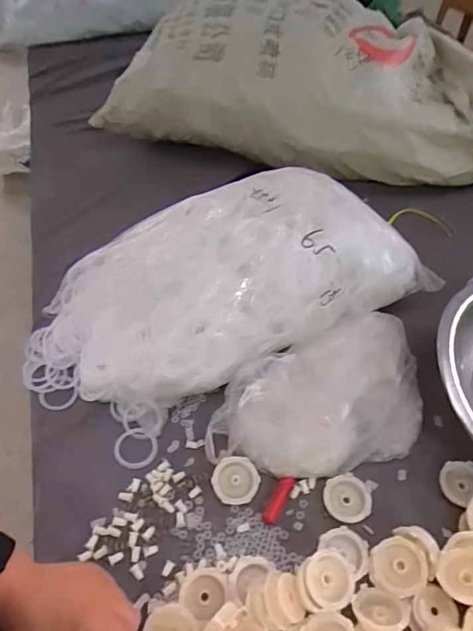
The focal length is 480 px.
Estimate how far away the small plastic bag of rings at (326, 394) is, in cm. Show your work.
Opposite edges: (206, 432), (417, 378)
Actual size ≈ 28.1 cm
Size in the image = √((417 - 206)² + (432 - 378)²) = 218 px
Depth = focal length × actual size / size in the image = 480 × 28.1 / 218 = 61.9 cm
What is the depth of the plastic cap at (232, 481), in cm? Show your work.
Opposite edges: (210, 479), (260, 479)
Actual size ≈ 6.1 cm
Size in the image = 260 - 210 = 50 px
Depth = focal length × actual size / size in the image = 480 × 6.1 / 50 = 58.6 cm
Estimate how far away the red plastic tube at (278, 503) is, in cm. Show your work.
Opposite edges: (288, 477), (266, 523)
Actual size ≈ 6.2 cm
Size in the image = √((288 - 266)² + (523 - 477)²) = 51 px
Depth = focal length × actual size / size in the image = 480 × 6.2 / 51 = 58.4 cm
